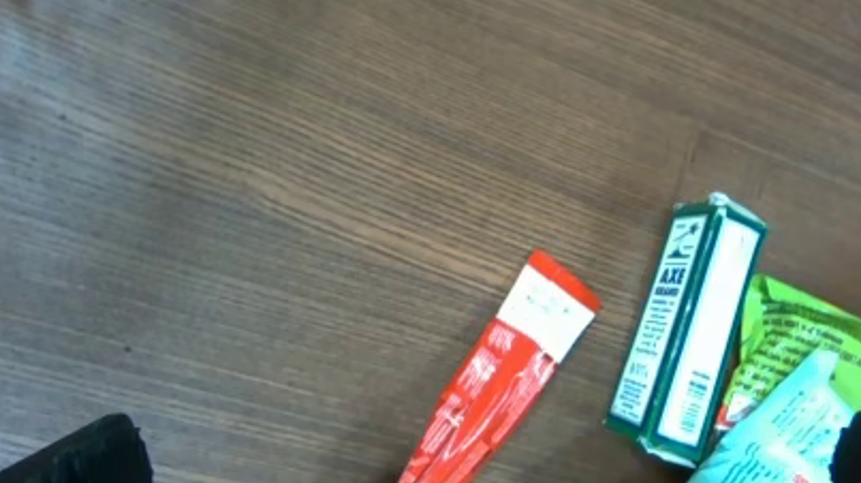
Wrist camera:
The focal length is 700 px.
What about the green box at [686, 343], within 20 cm of the jaw tips? Return a boolean.
true
